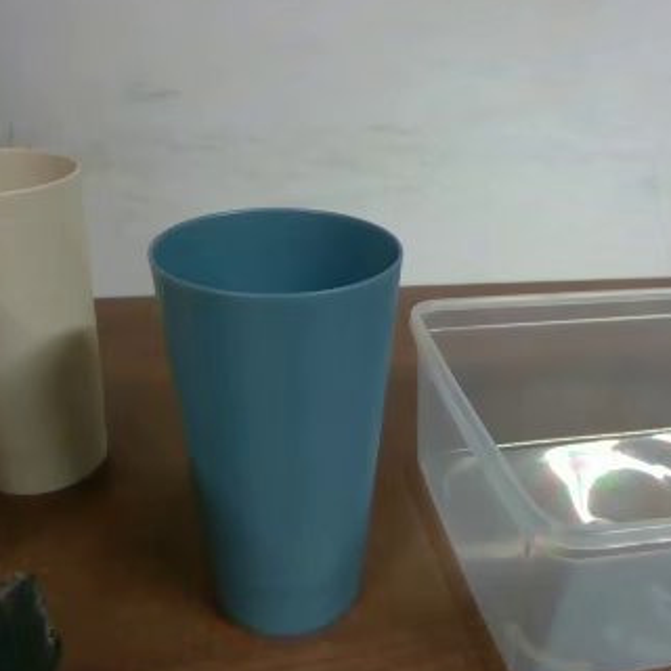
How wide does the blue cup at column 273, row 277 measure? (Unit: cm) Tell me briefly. About 7 centimeters, judging by the image.
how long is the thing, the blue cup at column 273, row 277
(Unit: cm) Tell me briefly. Maybe 17 centimeters.
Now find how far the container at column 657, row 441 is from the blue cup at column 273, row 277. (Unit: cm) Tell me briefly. 28 centimeters or so.
